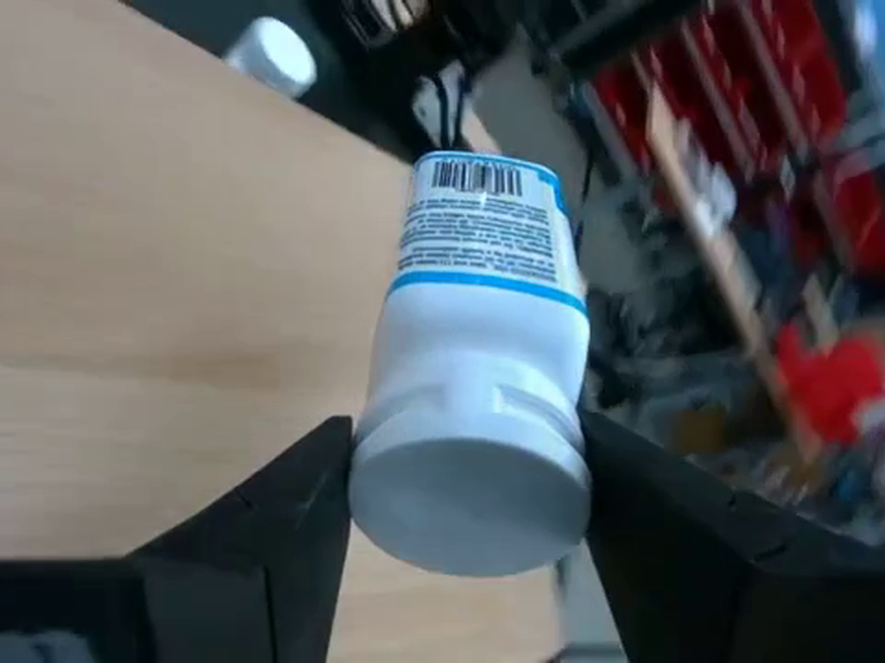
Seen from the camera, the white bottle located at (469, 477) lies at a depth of 8.7 centimeters.
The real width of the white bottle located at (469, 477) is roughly 3.6 centimeters.
